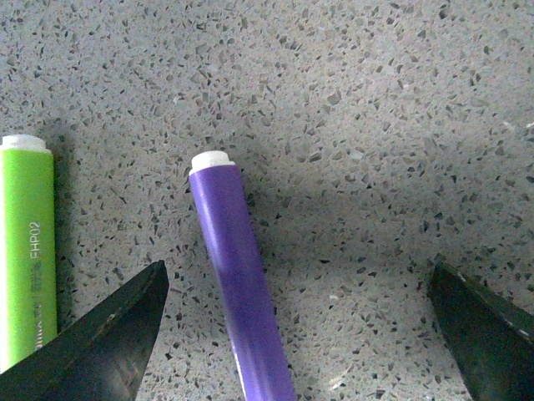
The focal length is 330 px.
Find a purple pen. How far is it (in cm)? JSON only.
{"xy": [214, 175], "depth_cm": 9.6}
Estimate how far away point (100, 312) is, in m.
0.074
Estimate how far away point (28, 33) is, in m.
0.119
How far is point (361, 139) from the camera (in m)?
0.103
